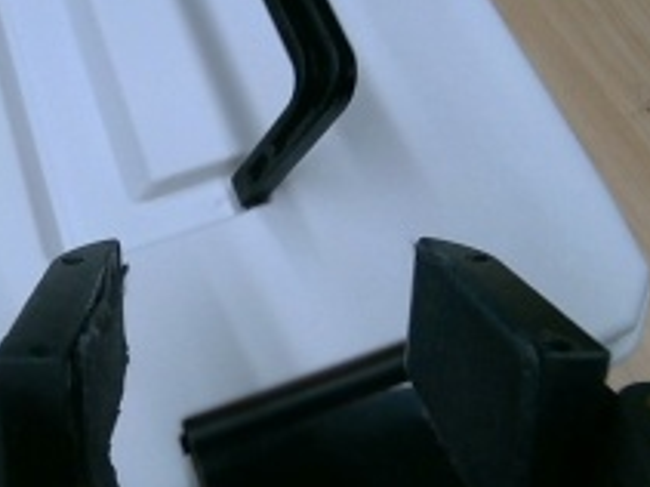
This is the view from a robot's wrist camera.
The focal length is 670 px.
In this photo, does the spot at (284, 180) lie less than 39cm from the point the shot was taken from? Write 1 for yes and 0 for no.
1
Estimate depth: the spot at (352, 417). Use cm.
Approx. 15.4cm.
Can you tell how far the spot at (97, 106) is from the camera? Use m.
Approx. 0.187m.
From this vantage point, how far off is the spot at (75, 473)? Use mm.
Approx. 69mm.
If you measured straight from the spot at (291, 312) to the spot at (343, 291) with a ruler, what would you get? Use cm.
Approx. 1.4cm.
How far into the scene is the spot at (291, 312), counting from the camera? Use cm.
Approx. 16.8cm.
